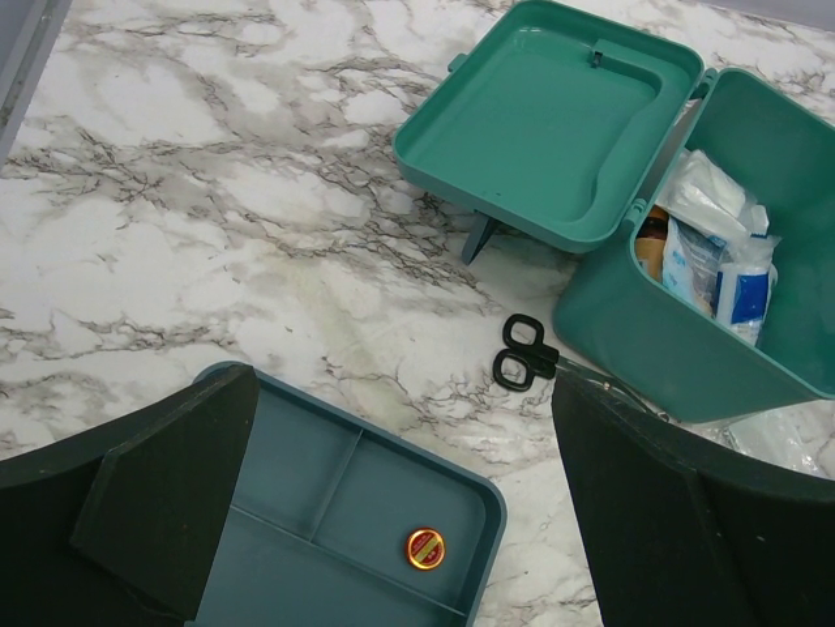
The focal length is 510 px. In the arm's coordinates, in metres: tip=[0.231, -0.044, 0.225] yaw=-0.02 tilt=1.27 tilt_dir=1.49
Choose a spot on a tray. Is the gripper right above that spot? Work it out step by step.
Tray: pixel (332, 497)
Going straight down, the gripper lands at: (351, 467)
Offset right in the image ≈ -0.012 m
Offset up in the image ≈ -0.019 m
Image right, in the arm's axes = (cos(yaw), sin(yaw)) = (cos(-0.02), sin(-0.02)) = (1.000, -0.020)
Image up, in the arm's axes = (-sin(yaw), cos(yaw)) = (0.020, 1.000)
Move = offset right × image right + offset up × image up = -0.012 × (1.000, -0.020) + (-0.019) × (0.020, 1.000) = (-0.012, -0.019) m
Target = tip + move = (0.231, -0.044) + (-0.012, -0.019) = (0.219, -0.063) m
Distance to move = √((-0.012)² + (-0.019)²) = 0.022 m
Lined up (within 0.02 m)? 0.022 ≥ 0.02, so no
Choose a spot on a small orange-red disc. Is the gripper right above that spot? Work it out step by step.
Small orange-red disc: pixel (424, 547)
Going straight down, the gripper lands at: (351, 467)
Offset right in the image ≈ 0.049 m
Offset up in the image ≈ -0.050 m
Image right, in the arm's axes = (cos(yaw), sin(yaw)) = (cos(-0.02), sin(-0.02)) = (1.000, -0.020)
Image up, in the arm's axes = (-sin(yaw), cos(yaw)) = (0.020, 1.000)
Move = offset right × image right + offset up × image up = 0.049 × (1.000, -0.020) + (-0.050) × (0.020, 1.000) = (0.048, -0.051) m
Target = tip + move = (0.231, -0.044) + (0.048, -0.051) = (0.279, -0.095) m
Distance to move = √(0.048² + (-0.051)²) = 0.070 m
Lined up (within 0.02 m)? 0.070 ≥ 0.02, so no
